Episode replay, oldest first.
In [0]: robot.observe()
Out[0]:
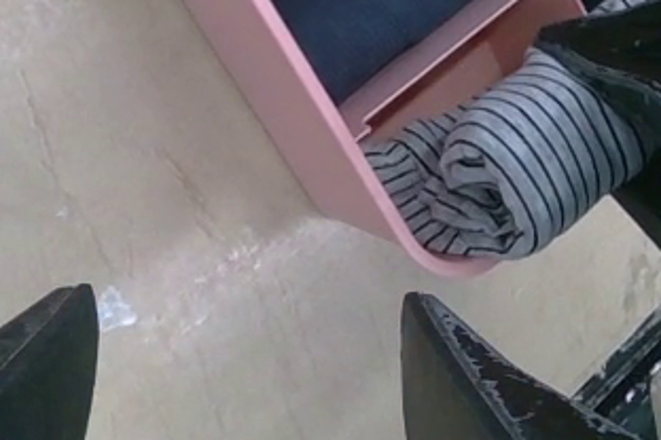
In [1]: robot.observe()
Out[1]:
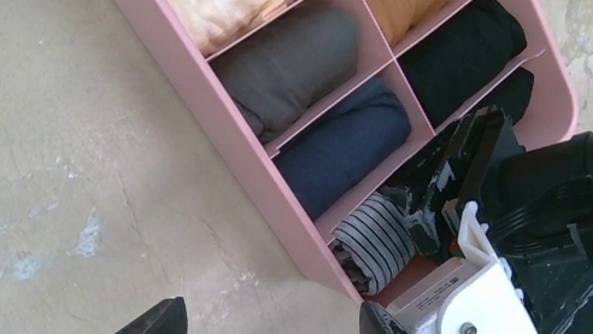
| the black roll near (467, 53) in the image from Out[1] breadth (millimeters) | 52 |
